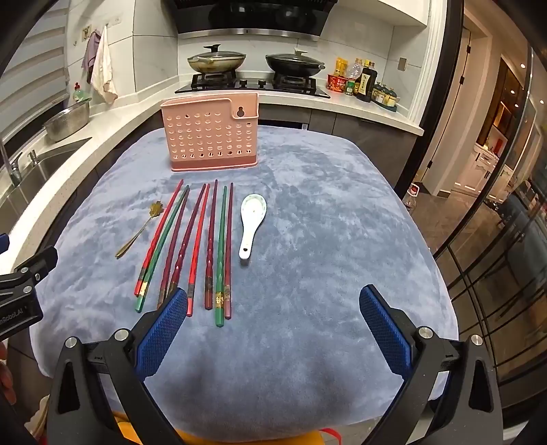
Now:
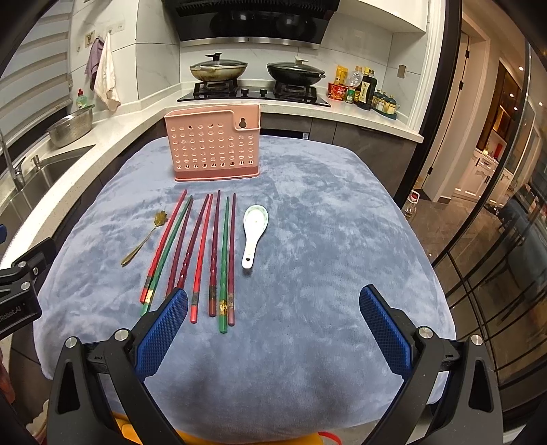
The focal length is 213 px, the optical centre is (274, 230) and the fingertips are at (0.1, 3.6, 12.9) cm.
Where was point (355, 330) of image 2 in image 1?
[356, 323]
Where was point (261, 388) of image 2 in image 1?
[259, 385]
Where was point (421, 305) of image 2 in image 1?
[423, 298]
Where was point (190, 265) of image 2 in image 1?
[186, 256]
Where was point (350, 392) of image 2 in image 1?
[352, 389]
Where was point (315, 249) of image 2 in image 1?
[314, 239]
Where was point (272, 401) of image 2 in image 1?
[270, 398]
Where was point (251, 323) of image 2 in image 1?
[248, 316]
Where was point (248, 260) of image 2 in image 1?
[246, 250]
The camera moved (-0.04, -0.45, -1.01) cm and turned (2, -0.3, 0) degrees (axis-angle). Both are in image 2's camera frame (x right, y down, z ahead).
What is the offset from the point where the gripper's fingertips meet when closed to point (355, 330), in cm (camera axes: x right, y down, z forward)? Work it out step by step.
Same point in image 1: (356, 323)
Lens distortion: too large to triangulate
Depth: about 22.0 cm
Right of the camera: about 9.6 cm
Down from the camera: about 12.0 cm
From the fingertips = (right, down, depth) - fingertips = (9.6, 12.0, 22.0) - (0.1, 3.6, 12.9) = (9.5, 8.4, 9.1) cm
If I closed now, would that point be between the fingertips? no
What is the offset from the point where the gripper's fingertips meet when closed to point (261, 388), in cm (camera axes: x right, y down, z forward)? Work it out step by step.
Same point in image 1: (259, 385)
Lens distortion: too large to triangulate
Depth: about 17.0 cm
Right of the camera: about -1.3 cm
Down from the camera: about 16.0 cm
From the fingertips = (right, down, depth) - fingertips = (-1.3, 16.0, 17.0) - (0.1, 3.6, 12.9) = (-1.4, 12.4, 4.1) cm
If I closed now, would that point be between the fingertips? no
